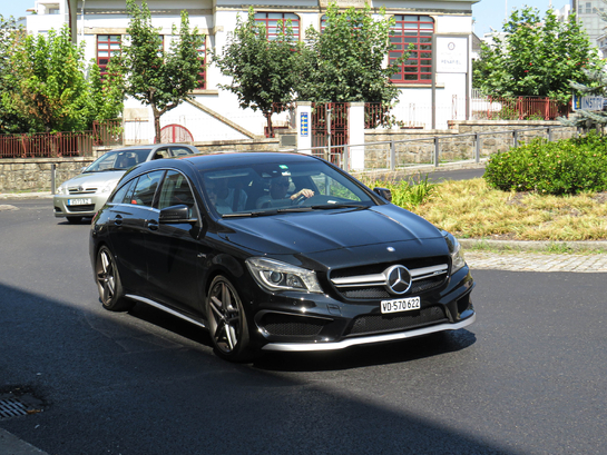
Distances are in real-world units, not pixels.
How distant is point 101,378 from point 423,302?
7.68ft

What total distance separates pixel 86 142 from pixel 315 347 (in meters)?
30.7

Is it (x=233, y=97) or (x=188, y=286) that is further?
(x=233, y=97)

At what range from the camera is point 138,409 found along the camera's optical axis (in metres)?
5.23

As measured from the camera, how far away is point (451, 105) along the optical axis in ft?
129

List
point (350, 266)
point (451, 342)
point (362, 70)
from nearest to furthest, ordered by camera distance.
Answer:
point (350, 266)
point (451, 342)
point (362, 70)

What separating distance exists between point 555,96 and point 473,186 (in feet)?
74.7

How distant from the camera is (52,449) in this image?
453 cm

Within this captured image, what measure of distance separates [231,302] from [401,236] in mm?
1346

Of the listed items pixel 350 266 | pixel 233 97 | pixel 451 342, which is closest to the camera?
pixel 350 266

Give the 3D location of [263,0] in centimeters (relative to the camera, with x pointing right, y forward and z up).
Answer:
(-203, 4304, 1149)

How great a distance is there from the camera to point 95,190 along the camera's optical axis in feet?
59.6

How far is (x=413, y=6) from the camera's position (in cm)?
4524

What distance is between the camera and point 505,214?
45.1 feet

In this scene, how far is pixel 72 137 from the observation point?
3458 centimetres

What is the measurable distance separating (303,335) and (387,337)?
0.58 metres

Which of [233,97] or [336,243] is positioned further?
[233,97]

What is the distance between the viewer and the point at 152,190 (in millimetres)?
7928

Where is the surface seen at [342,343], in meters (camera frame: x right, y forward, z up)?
(0.27, 5.79, -0.79)

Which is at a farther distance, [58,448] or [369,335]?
[369,335]

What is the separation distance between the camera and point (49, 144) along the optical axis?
34.5 meters

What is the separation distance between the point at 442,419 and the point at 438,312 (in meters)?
1.35

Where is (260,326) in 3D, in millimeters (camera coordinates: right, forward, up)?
(-304, 5941, -694)
